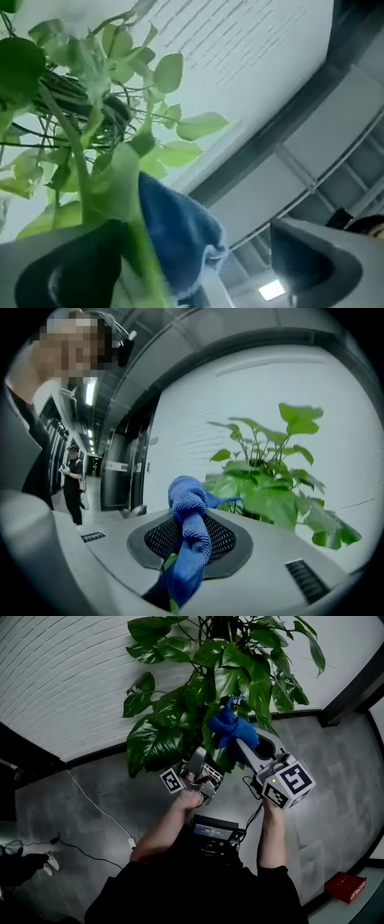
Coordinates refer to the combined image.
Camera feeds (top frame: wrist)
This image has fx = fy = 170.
the spot at (260, 137) depth estimate (metres): 2.24
the spot at (311, 170) z distance from camera (metres): 1.57
depth separation the spot at (238, 13) to the spot at (293, 89) (metres): 1.11
the spot at (276, 23) depth value (metres): 0.87
the spot at (296, 106) depth value (metres): 2.00
